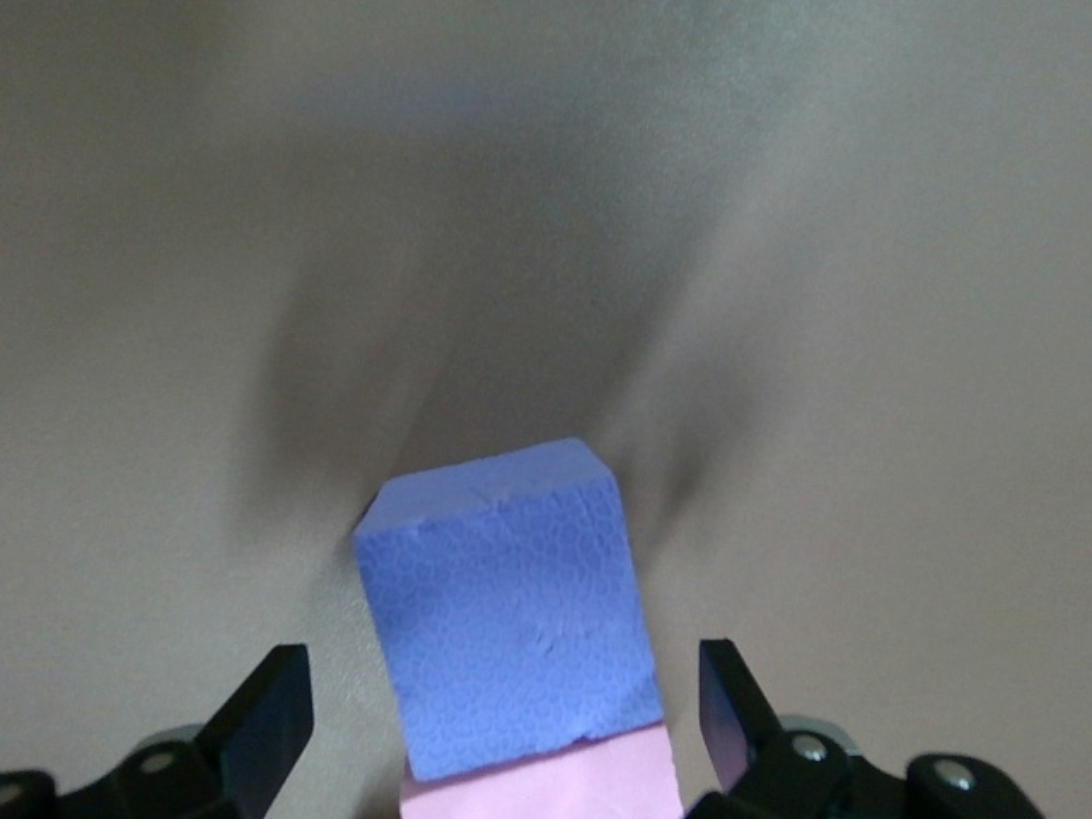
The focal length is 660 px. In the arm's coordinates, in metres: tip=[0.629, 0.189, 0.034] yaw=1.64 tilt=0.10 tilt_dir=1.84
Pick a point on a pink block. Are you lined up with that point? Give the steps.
Pink block: pixel (546, 789)
Going straight down, the gripper lands at: (506, 652)
Offset right in the picture ≈ 0.008 m
Offset up in the picture ≈ -0.022 m
Picture right, in the arm's axes = (cos(yaw), sin(yaw)) = (cos(1.64), sin(1.64)) = (-0.069, 0.998)
Picture up, in the arm's axes = (-sin(yaw), cos(yaw)) = (-0.998, -0.069)
Move = offset right * picture right + offset up * picture up = 0.008 * (-0.069, 0.998) + (-0.022) * (-0.998, -0.069) = (0.021, 0.010) m
Target = tip + move = (0.629, 0.189) + (0.021, 0.010) = (0.650, 0.199) m
Distance to move = sqrt(0.021^2 + 0.010^2) = 0.023 m
Lined up (within 0.02 m)? 0.023 >= 0.02, so no
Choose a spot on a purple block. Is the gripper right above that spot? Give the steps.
Purple block: pixel (504, 608)
Going straight down, the gripper lands at: (506, 652)
Offset right in the picture ≈ -0.002 m
Offset up in the picture ≈ 0.020 m
Picture right, in the arm's axes = (cos(yaw), sin(yaw)) = (cos(1.64), sin(1.64)) = (-0.069, 0.998)
Picture up, in the arm's axes = (-sin(yaw), cos(yaw)) = (-0.998, -0.069)
Move = offset right * picture right + offset up * picture up = -0.002 * (-0.069, 0.998) + 0.020 * (-0.998, -0.069) = (-0.020, -0.003) m
Target = tip + move = (0.629, 0.189) + (-0.020, -0.003) = (0.609, 0.186) m
Distance to move = sqrt((-0.020)^2 + (-0.003)^2) = 0.02022 m
Lined up (within 0.02 m)? 0.02022 >= 0.02, so no
